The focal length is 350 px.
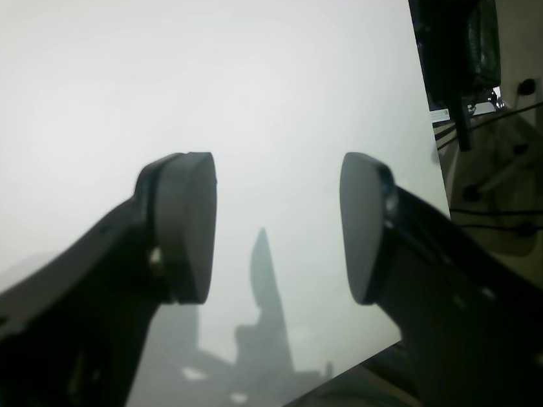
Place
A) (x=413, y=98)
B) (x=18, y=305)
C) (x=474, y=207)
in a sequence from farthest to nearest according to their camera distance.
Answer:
1. (x=474, y=207)
2. (x=413, y=98)
3. (x=18, y=305)

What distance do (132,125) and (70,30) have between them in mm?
57

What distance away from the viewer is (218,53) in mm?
228

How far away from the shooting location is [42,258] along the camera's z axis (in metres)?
0.19

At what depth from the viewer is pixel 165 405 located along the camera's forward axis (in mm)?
207

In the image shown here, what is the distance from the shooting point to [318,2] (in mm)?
263

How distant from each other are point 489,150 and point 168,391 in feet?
4.68

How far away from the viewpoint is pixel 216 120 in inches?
8.90

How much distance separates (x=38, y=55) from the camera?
0.614ft

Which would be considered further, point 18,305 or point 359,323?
point 359,323

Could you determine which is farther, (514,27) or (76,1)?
(514,27)

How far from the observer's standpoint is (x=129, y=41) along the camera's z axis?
0.676ft

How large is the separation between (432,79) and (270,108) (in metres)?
0.76

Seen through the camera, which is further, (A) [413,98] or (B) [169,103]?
(A) [413,98]

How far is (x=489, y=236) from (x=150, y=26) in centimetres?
139.5

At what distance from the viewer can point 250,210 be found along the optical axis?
0.23m

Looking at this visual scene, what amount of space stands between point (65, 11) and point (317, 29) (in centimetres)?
16.2

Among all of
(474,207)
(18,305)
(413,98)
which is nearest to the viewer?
(18,305)

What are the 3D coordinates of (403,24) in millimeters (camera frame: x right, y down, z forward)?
(115, -156, 299)

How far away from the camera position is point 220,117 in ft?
0.75

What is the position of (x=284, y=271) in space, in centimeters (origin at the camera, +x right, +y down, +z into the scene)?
(0.9, 4.6, 24.2)

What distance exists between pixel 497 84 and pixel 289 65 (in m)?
0.84

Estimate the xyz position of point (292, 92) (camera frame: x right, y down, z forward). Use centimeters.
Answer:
(1.5, -7.9, 25.0)
